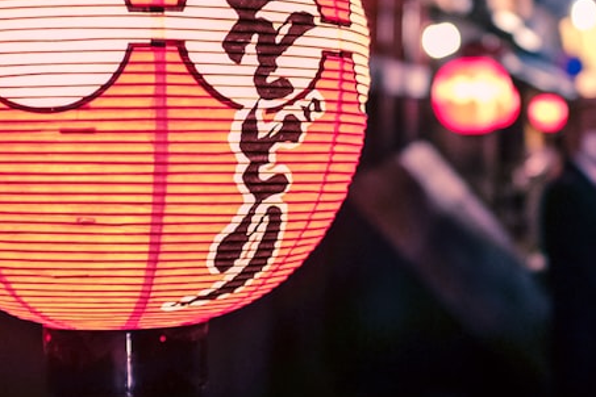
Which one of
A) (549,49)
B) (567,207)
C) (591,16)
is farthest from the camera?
(549,49)

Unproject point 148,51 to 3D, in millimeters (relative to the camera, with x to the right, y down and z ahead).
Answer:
(-230, -226, 1742)

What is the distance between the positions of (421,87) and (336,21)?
1169 centimetres

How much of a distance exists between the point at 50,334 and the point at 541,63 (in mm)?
21726

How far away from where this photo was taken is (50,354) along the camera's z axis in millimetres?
2261

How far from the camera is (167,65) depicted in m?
1.76

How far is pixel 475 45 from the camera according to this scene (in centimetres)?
1176

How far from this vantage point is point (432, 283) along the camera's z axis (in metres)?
9.24

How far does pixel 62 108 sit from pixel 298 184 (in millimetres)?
463

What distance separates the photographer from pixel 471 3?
16082 millimetres

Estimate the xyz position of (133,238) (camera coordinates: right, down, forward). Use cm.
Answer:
(-26, 6, 183)

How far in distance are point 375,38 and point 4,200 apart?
862 centimetres

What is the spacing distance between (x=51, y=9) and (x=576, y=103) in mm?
5201

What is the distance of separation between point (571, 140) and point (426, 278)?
10.6ft

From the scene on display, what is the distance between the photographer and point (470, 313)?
9.20m

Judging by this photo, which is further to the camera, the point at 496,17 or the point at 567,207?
the point at 496,17

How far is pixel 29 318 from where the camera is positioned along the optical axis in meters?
2.11

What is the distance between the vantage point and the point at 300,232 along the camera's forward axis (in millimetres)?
2105

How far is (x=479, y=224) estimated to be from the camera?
1055 cm

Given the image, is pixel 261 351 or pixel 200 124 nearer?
pixel 200 124

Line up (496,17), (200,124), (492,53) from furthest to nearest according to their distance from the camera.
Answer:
(496,17) > (492,53) > (200,124)

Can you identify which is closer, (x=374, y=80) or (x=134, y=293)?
(x=134, y=293)

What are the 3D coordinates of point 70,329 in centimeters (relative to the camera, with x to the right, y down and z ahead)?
(-43, 25, 215)
